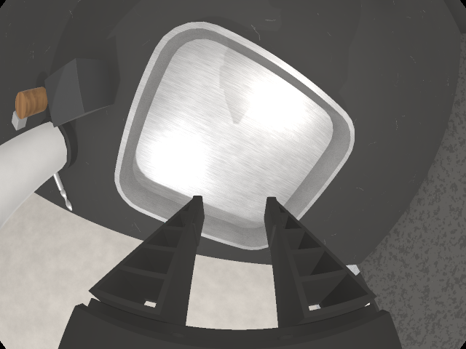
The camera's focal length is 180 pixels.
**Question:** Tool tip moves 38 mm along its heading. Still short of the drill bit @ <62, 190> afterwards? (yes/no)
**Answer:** yes

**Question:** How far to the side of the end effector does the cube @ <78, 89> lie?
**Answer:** left: 14.9 cm

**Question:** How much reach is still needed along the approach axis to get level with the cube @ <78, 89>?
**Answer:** 3.7 cm

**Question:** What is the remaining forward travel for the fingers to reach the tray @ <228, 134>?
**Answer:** 10.3 cm

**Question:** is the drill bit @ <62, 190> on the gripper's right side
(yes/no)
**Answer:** no

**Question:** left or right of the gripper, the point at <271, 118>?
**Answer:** right

